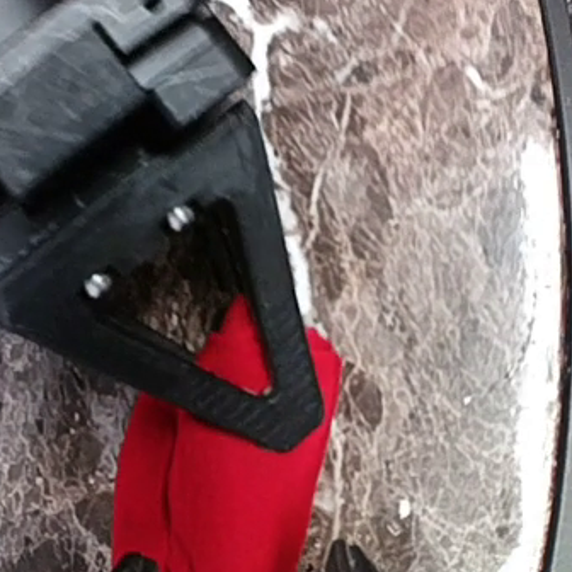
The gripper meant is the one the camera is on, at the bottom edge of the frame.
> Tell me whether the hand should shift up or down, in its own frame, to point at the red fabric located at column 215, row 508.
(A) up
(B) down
B
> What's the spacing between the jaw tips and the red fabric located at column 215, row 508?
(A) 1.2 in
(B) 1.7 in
B
